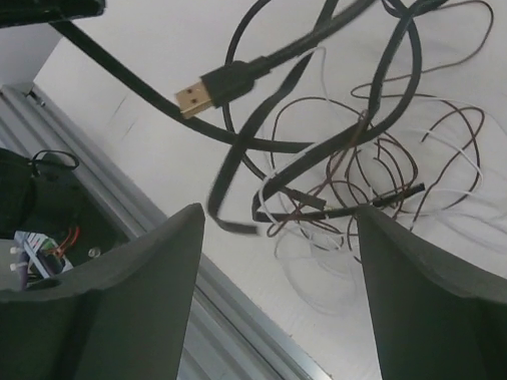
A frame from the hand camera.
(1) If the arm adds an item to the right end of the row formed by the wiry knot at (356,172) and the gold USB plug at (211,90), which one does it go next to, the wiry knot at (356,172) or the gold USB plug at (211,90)?
1: the gold USB plug
2: the wiry knot
Solution: 2
(2) In this frame rotated by 180 degrees, is the gold USB plug at (211,90) to the left or right of the wiry knot at (356,172)?
1: right
2: left
Solution: 1
